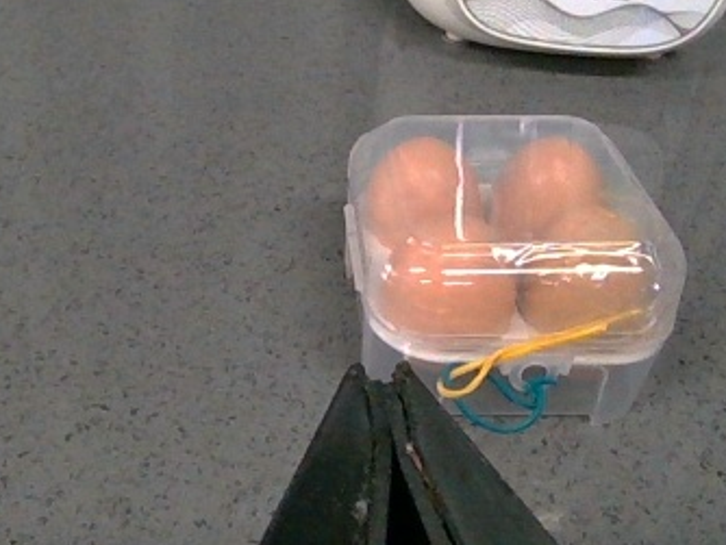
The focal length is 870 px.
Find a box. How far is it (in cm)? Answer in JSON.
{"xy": [509, 244], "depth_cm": 26.1}
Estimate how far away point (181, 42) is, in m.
0.532
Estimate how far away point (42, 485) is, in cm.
25.9
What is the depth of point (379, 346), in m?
0.278
